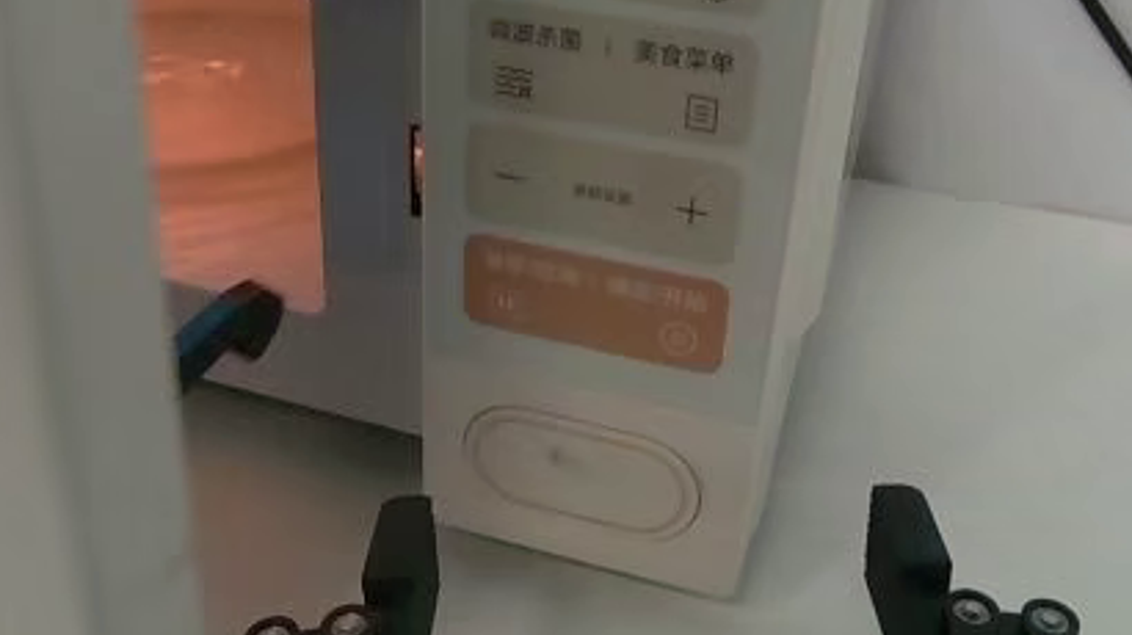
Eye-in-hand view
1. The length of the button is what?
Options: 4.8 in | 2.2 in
2.2 in
